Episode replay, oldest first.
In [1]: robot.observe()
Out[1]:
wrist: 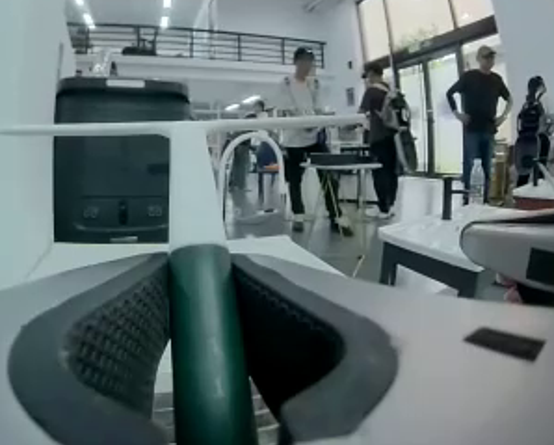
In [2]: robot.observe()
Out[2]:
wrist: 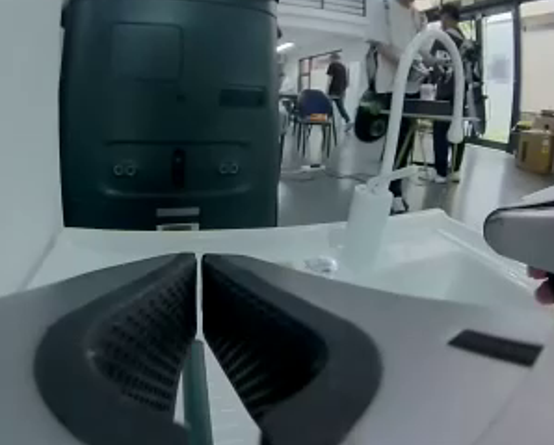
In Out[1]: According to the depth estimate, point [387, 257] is 112 cm from the camera.
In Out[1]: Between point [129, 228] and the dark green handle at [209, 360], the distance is 97 cm.
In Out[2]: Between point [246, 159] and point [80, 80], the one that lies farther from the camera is point [246, 159].
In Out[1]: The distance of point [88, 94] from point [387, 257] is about 124 cm.
